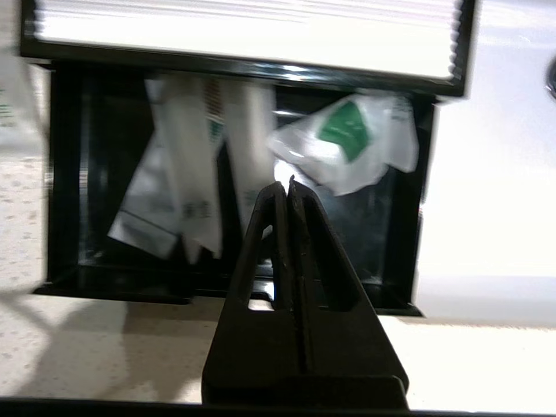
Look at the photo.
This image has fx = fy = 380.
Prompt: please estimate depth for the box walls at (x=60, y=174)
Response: Approx. 20.7 cm

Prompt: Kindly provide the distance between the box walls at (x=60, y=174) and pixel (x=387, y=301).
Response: Approx. 20.7 cm

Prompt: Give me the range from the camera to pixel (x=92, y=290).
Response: Approx. 19.5 cm

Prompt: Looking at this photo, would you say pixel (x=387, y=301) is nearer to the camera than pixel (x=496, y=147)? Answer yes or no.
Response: Yes

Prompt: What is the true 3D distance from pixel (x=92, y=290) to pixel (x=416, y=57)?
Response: Approx. 21.2 cm

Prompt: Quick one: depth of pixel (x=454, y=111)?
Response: Approx. 27.1 cm

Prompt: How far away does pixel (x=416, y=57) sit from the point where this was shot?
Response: Approx. 19.9 cm

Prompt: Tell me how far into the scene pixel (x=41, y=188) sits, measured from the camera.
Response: Approx. 23.7 cm

